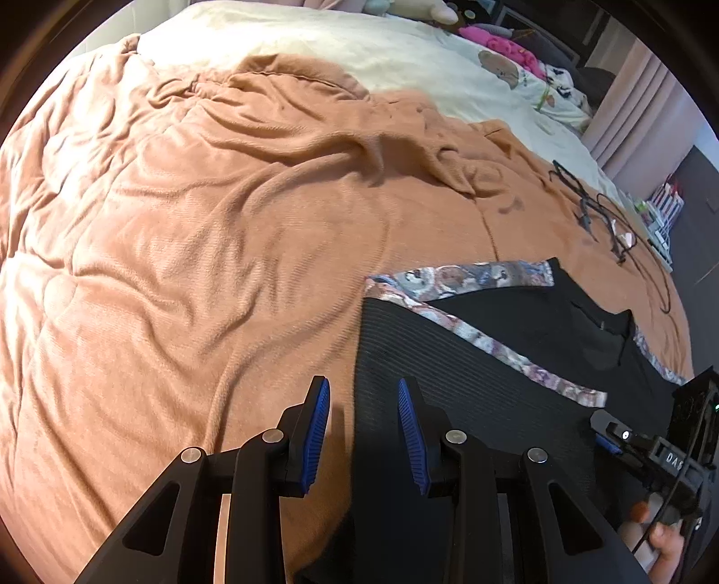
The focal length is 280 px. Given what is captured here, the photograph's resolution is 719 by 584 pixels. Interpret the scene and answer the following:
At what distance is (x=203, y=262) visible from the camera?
0.160 m

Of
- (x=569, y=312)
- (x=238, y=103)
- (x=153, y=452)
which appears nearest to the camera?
(x=153, y=452)

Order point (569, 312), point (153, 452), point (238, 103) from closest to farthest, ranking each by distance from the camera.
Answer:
1. point (153, 452)
2. point (569, 312)
3. point (238, 103)

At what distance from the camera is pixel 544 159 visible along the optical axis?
39.7cm

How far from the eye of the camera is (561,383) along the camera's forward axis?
0.177 metres

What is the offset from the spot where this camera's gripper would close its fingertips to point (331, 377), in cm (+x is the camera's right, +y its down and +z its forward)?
(-1.6, 0.4, 2.5)

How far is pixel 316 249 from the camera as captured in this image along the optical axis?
0.181 meters

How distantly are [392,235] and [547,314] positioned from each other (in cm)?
14.7

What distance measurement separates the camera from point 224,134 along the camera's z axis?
20.8 centimetres

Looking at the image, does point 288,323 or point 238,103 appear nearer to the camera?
point 288,323

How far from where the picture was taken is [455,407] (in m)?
0.150

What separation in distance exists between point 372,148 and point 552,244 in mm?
203

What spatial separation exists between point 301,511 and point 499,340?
16.6cm

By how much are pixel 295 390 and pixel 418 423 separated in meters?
0.084

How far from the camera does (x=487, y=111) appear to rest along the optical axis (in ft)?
1.368

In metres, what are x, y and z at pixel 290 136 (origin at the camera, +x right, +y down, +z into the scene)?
(-0.060, -0.149, 0.199)

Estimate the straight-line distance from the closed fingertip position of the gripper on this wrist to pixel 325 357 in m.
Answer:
0.036

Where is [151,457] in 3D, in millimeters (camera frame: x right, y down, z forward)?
(-118, 83, 106)

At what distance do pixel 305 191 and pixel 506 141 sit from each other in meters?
0.345

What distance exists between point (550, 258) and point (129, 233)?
1.193 feet

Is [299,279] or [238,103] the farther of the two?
[238,103]

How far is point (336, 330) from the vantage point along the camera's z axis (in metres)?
0.167

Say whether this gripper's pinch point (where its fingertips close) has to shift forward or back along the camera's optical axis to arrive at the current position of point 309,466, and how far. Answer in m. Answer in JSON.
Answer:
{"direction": "back", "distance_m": 0.059}

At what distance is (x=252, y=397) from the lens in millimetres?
140

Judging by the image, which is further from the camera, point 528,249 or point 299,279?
point 528,249

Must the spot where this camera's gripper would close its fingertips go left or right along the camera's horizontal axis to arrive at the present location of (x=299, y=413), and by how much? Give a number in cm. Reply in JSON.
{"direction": "left", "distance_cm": 2.1}

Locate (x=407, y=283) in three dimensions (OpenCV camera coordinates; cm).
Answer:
(3.2, -1.8, 18.4)
